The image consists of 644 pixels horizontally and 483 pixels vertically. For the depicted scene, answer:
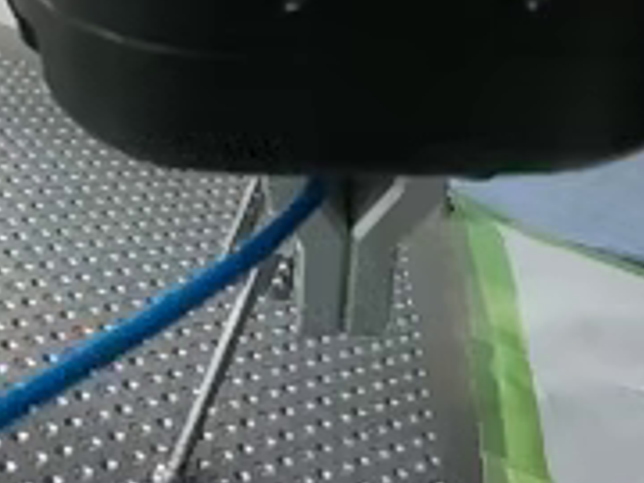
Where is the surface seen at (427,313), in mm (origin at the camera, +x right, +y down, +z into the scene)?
(68, 46, 701)

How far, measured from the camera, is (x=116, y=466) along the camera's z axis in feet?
1.522

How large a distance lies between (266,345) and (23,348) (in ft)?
0.460

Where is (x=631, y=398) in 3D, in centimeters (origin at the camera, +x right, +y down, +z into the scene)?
(20.1, 10.2, 71.9)

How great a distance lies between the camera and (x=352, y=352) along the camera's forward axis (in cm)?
62.3

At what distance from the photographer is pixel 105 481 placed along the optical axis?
45.4 centimetres

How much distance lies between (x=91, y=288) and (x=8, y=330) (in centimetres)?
6.8

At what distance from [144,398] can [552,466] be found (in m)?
0.233

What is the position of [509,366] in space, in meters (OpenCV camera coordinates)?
(0.116, 0.078, 0.682)

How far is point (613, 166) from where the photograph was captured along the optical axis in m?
1.029

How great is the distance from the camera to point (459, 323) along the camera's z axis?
0.704 metres

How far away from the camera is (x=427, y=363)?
64.5 centimetres

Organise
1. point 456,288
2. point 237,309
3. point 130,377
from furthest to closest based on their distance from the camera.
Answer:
point 456,288 → point 130,377 → point 237,309

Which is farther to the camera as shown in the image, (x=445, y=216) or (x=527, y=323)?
(x=445, y=216)

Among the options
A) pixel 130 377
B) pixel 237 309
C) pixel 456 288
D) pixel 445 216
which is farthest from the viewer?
pixel 445 216

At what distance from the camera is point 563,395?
2.234 feet

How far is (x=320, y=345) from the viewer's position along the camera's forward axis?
0.614m

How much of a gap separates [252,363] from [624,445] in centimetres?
24.1

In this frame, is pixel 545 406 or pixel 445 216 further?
pixel 445 216

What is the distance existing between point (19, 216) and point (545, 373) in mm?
340

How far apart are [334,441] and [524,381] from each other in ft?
0.574

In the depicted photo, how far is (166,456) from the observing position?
48.2 cm

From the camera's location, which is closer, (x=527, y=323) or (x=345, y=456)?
(x=345, y=456)
